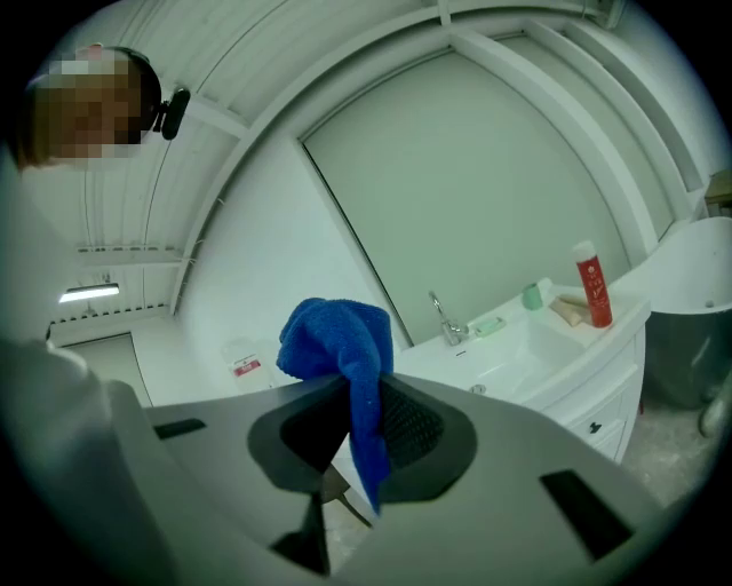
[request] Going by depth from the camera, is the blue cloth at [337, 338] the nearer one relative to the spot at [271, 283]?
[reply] Yes.
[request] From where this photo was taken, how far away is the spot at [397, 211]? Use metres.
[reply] The camera is 0.943 metres from the spot at [397, 211].
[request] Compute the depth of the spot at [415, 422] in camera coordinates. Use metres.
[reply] Its depth is about 0.066 metres.
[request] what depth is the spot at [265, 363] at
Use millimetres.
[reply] Its depth is about 1194 millimetres.
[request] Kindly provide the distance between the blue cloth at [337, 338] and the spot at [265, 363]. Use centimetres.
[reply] Straight line: 146.6 centimetres.
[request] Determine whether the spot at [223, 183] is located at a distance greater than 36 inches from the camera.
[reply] Yes.
